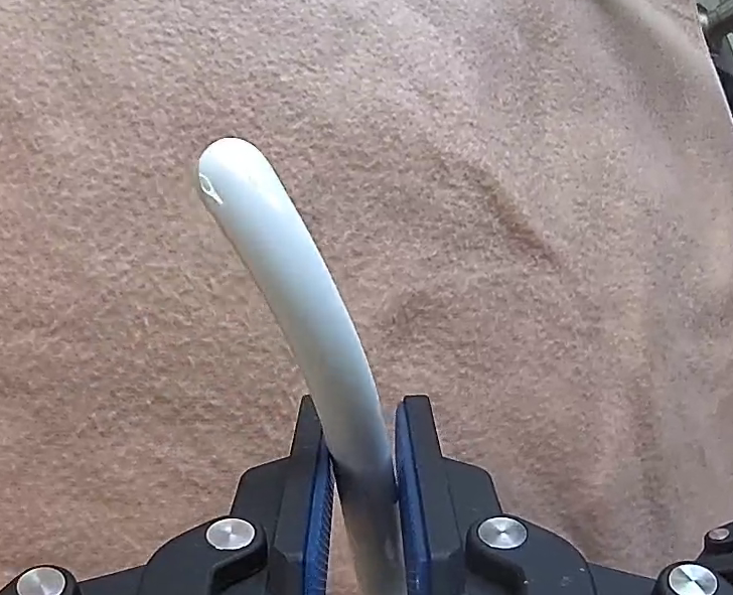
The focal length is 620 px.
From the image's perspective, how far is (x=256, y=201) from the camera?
0.298ft

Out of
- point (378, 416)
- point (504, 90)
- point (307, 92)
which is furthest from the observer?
point (504, 90)

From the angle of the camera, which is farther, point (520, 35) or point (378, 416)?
point (520, 35)

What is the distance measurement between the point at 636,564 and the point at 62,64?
23.4cm

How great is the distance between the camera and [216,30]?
16.2cm

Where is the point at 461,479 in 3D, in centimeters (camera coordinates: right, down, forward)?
(1.5, 2.9, 9.5)

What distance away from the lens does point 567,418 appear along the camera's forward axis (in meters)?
0.184

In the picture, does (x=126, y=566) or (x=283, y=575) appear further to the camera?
(x=126, y=566)

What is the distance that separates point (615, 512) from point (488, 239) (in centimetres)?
10.1

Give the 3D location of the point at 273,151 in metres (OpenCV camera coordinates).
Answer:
(-0.025, -0.039, 0.160)

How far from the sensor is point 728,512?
22.0 centimetres

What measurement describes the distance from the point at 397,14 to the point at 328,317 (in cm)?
14.4

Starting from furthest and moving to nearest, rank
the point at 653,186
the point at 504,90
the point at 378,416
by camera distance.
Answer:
the point at 653,186
the point at 504,90
the point at 378,416

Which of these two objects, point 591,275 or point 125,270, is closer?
point 125,270

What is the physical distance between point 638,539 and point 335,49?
7.53 inches

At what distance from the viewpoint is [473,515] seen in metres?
0.087

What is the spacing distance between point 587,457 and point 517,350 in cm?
4.4

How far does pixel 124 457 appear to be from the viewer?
12.6cm

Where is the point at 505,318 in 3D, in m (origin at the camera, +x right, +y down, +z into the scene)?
(0.042, 0.007, 0.183)

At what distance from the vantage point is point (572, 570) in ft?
0.237

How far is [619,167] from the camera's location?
9.08 inches

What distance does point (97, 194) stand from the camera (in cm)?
13.6

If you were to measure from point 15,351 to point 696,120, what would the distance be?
12.39 inches
